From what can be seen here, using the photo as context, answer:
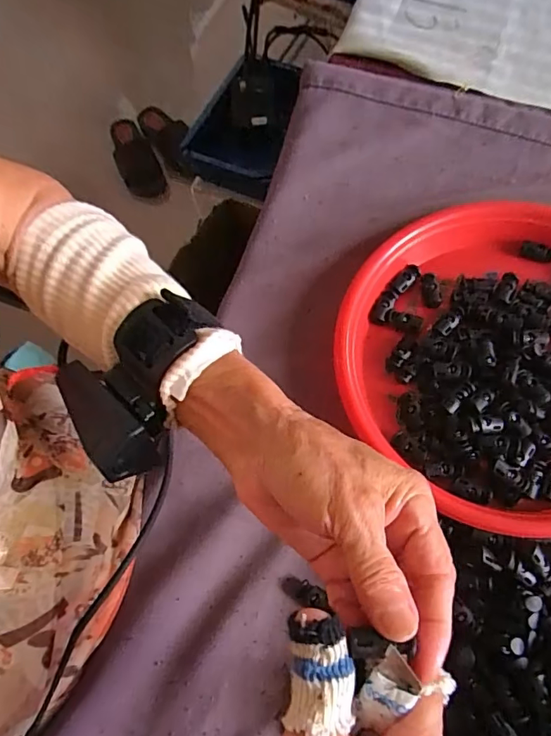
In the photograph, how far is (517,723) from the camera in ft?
0.769

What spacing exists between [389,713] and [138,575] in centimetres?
20.9

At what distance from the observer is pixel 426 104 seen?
47.9 cm

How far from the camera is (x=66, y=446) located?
32.5 cm

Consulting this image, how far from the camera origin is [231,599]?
0.308 meters

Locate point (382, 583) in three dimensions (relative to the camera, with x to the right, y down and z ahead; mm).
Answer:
(43, 87, 178)

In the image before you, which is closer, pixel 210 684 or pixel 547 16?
pixel 210 684

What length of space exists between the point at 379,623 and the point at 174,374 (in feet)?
0.490

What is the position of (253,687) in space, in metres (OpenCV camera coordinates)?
(-0.014, 0.206, 0.286)

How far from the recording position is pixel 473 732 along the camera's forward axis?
241 millimetres

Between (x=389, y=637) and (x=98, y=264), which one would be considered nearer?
(x=389, y=637)

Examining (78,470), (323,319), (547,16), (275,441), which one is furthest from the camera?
(547,16)

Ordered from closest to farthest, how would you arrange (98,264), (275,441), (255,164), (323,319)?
(275,441)
(98,264)
(323,319)
(255,164)

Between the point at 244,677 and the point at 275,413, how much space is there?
0.629ft

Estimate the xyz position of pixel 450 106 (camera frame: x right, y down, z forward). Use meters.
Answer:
(0.167, -0.238, 0.472)

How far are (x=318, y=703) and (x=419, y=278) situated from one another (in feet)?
1.045

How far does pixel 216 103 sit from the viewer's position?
35.73 inches

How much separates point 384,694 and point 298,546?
7.8 cm

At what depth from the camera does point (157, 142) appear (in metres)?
1.224

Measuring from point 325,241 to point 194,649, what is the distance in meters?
0.330

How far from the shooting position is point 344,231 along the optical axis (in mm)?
425

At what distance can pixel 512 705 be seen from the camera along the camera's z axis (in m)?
0.241

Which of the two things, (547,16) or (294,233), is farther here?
(547,16)
